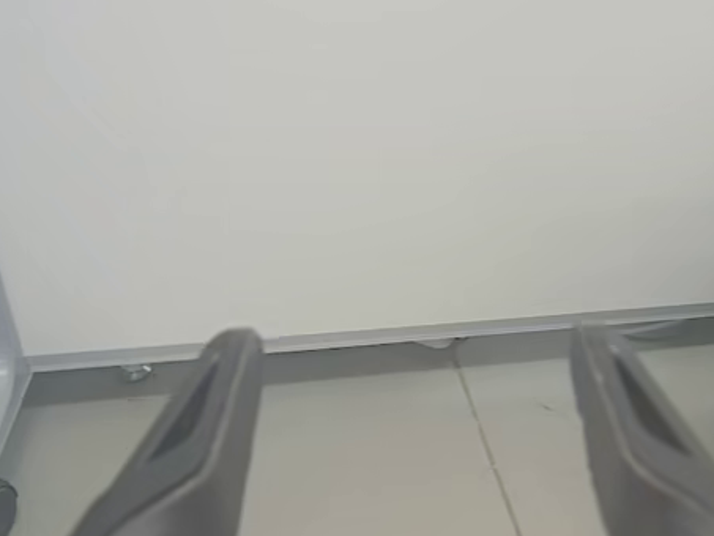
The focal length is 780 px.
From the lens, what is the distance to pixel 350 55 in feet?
2.214

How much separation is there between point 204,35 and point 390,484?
444 mm

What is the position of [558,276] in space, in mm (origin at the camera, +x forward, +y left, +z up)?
(845, -224, -11)

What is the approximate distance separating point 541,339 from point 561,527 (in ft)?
0.966

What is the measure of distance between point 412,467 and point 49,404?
0.391 m

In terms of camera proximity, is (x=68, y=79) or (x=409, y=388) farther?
(x=409, y=388)

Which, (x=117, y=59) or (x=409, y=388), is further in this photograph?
(x=409, y=388)

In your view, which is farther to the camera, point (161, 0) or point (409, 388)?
point (409, 388)

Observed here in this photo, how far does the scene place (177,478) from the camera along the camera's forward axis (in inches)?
3.10

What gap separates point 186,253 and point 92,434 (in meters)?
0.217

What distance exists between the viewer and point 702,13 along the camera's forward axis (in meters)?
0.701

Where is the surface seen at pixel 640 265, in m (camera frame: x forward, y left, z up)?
(0.856, -0.323, 0.002)

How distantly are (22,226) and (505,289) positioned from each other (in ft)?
1.582

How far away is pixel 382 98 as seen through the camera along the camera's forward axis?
70.0cm

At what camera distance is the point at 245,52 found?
0.660 m

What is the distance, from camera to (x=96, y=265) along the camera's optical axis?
748 mm

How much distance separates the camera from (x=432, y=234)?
78.9cm

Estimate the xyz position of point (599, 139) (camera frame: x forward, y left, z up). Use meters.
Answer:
(0.759, -0.245, 0.129)

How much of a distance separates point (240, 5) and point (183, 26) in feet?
0.161

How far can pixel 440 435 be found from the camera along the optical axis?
2.645ft

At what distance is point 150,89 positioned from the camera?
0.664m
